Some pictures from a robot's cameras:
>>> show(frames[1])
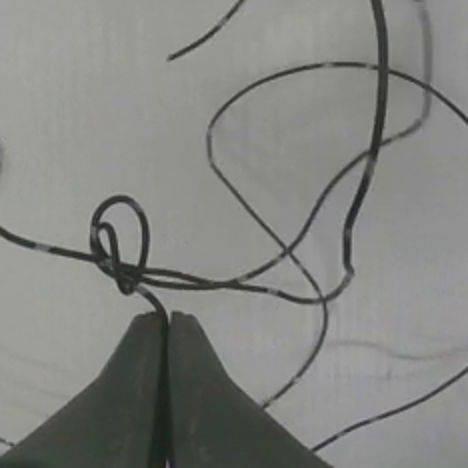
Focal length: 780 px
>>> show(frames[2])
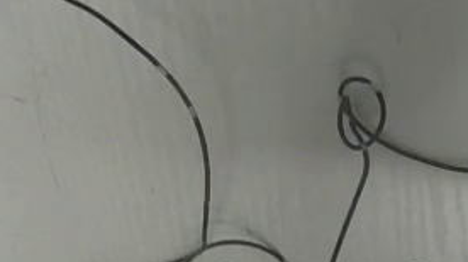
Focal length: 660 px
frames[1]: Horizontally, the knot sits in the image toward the left.
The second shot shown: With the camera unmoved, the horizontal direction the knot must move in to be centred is left.
